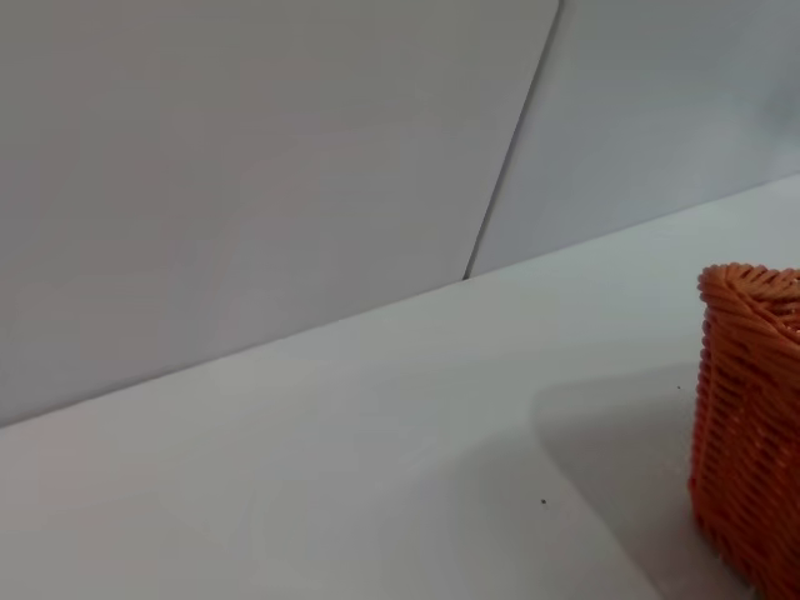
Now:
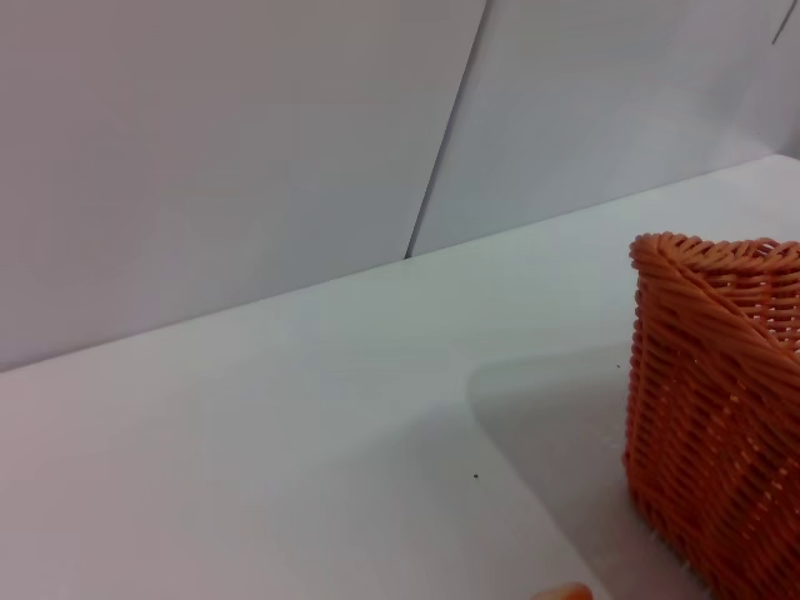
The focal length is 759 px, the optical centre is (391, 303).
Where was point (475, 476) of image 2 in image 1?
[543, 502]
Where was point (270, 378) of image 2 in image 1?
[342, 401]
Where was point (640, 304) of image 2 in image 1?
[708, 334]
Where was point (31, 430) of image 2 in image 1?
[126, 453]
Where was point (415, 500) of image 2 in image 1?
[485, 523]
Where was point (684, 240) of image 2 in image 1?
[750, 270]
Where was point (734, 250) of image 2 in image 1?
[797, 278]
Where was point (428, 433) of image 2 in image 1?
[494, 456]
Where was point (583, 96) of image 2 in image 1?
[640, 117]
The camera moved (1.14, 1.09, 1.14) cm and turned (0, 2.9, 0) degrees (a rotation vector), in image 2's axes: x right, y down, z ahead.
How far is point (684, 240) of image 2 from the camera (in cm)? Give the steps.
In image 1: (750, 270)
Lens distortion: small
Without the rotation = (750, 270) rotated by (0, -2.9, 0) degrees = (704, 271)
Shift in y = 271 − 240 = 31 px
Pixels from centre = 271 − 303 = -32 px
Depth = (focal length × move down − pixels from centre × move ahead) ÷ shift = (759 × 1.09 − (-32) × 1.14) ÷ 31 = (827.31 − (-36.48)) ÷ 31 = 863.79 ÷ 31 = 27.9 cm
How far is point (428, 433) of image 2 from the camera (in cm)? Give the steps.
In image 1: (494, 456)
Lens distortion: small
Without the rotation = (494, 456) rotated by (0, -2.9, 0) degrees = (455, 455)
Shift in x = 455 − 428 = 27 px
Pixels from centre = 455 − 391 = 64 px
Depth = (focal length × move right − pixels from centre × move ahead) ÷ shift = (759 × 1.14 − 64 × 1.14) ÷ 27 = (865.26 − 72.96) ÷ 27 = 792.3 ÷ 27 = 29.3 cm
